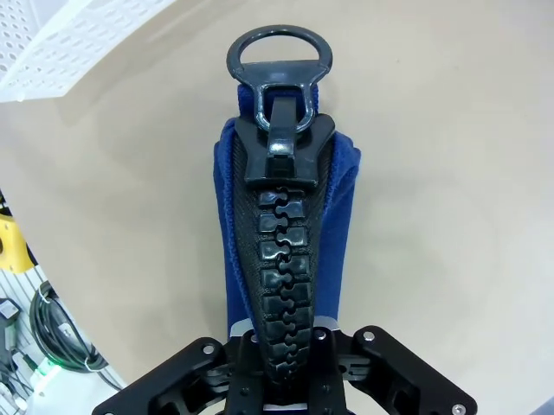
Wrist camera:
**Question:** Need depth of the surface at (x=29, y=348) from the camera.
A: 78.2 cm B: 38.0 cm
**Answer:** B: 38.0 cm

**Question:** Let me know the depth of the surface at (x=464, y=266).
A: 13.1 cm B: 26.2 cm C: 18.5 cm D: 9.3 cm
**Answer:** C: 18.5 cm

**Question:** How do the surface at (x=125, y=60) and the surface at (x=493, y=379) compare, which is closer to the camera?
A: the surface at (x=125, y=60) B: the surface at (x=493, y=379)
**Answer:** A: the surface at (x=125, y=60)

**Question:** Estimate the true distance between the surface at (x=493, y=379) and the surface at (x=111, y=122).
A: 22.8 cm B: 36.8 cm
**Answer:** B: 36.8 cm

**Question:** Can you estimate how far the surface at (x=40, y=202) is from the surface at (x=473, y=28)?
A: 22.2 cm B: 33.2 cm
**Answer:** B: 33.2 cm

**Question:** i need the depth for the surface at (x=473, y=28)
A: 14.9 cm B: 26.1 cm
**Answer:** A: 14.9 cm

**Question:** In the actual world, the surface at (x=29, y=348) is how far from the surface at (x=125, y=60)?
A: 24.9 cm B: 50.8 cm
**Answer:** B: 50.8 cm

